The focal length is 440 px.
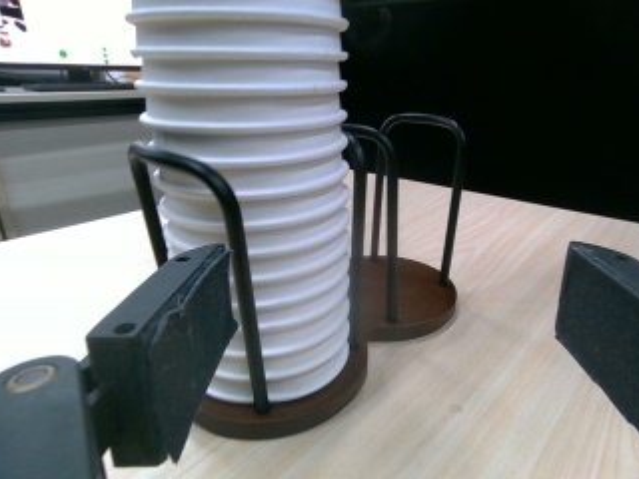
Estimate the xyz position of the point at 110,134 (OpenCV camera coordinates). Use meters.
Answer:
(-0.658, -0.333, 1.426)

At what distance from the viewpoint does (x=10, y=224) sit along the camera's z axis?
4.356 ft

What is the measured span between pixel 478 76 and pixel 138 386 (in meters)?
1.156

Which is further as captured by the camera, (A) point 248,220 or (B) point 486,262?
(B) point 486,262

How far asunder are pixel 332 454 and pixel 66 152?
4.742 ft

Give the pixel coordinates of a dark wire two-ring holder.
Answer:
(418, 294)

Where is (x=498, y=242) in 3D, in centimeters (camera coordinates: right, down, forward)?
(17.8, 0.3, 41.8)

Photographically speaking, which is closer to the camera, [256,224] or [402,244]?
[256,224]

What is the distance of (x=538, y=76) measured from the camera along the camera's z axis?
91.9 centimetres

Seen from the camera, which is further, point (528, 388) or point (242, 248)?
point (528, 388)

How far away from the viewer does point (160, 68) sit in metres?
0.158

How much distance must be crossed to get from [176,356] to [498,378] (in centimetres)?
20.9

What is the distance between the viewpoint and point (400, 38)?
1.274 m

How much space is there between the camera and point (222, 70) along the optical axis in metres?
0.152

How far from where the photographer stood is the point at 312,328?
0.658ft

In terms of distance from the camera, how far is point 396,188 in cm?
23.7

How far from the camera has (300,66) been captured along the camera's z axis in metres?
0.158

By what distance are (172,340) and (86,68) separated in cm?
183.9
